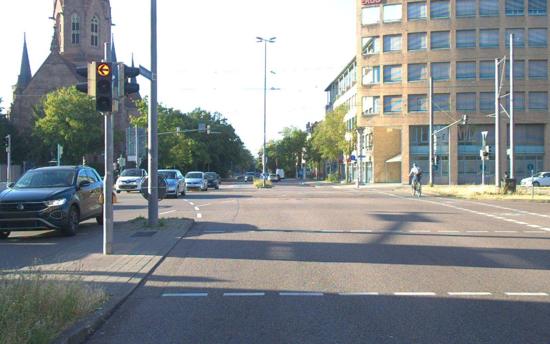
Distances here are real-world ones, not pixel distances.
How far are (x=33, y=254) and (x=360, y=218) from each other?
8.79 metres

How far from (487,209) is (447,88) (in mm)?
47507

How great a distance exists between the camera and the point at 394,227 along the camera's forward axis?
13.5 meters

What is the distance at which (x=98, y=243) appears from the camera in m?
10.9

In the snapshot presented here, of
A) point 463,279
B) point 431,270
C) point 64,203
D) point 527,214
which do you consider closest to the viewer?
point 463,279

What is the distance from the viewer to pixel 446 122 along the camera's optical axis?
63.2 m

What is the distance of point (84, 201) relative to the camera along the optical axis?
1283 centimetres

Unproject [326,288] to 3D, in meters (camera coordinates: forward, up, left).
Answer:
(6.86, -1.42, -0.66)

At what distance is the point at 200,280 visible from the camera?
24.0 ft

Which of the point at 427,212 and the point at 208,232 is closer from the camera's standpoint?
the point at 208,232

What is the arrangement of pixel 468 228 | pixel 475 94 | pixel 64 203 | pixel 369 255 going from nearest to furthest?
pixel 369 255 < pixel 64 203 < pixel 468 228 < pixel 475 94

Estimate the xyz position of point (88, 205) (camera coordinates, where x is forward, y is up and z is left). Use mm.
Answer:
(13330, -785, 4617)

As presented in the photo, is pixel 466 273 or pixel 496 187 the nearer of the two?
pixel 466 273

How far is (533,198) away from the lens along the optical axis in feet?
79.5

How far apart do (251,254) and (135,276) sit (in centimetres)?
248

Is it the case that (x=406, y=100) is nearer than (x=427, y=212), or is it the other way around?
(x=427, y=212)

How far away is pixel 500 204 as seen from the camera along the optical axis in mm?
20893

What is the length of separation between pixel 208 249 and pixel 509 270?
513cm

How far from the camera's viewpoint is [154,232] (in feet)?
40.6

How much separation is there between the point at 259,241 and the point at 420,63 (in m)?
57.6

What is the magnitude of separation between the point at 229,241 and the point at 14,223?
4.88 m

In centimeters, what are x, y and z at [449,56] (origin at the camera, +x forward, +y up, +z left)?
(6311, 1293, -2061)

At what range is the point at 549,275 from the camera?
7.76m
